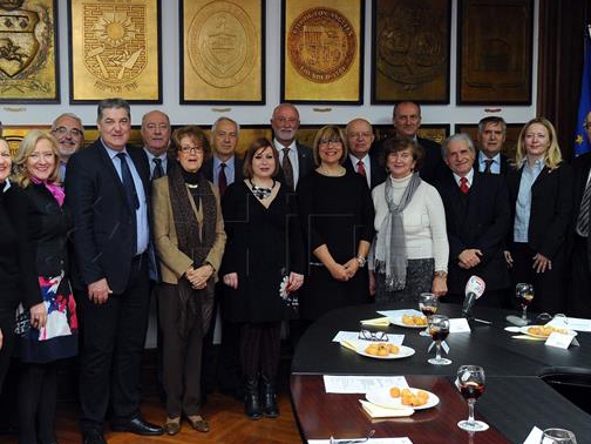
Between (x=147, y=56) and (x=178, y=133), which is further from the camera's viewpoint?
(x=147, y=56)

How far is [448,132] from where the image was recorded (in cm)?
579

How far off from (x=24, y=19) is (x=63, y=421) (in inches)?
98.3

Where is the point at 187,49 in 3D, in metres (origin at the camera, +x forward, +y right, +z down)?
(5.22, -0.73, -1.15)

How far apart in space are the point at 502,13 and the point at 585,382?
143 inches

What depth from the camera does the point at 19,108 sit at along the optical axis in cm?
489

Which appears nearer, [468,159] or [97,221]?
[97,221]

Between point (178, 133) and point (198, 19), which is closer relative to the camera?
point (178, 133)

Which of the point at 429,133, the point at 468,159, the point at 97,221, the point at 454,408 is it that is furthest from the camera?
the point at 429,133

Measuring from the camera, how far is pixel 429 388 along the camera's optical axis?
2.49 meters

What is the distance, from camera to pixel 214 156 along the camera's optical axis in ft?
15.9

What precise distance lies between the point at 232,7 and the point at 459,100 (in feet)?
5.81

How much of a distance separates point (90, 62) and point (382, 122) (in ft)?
6.78

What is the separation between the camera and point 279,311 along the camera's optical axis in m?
4.36

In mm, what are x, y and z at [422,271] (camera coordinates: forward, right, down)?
(4412, 706, 278)

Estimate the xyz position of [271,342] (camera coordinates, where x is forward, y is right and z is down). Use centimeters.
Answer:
(448, -14, 69)

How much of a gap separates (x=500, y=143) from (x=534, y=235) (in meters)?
0.70

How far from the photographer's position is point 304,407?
2289 mm

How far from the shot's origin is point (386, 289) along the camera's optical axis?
4467mm

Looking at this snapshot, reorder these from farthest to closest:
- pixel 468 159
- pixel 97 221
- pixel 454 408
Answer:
pixel 468 159
pixel 97 221
pixel 454 408

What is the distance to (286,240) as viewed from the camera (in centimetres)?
444

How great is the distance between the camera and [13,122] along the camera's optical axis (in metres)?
4.89

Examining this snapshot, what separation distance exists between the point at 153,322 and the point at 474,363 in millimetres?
2890
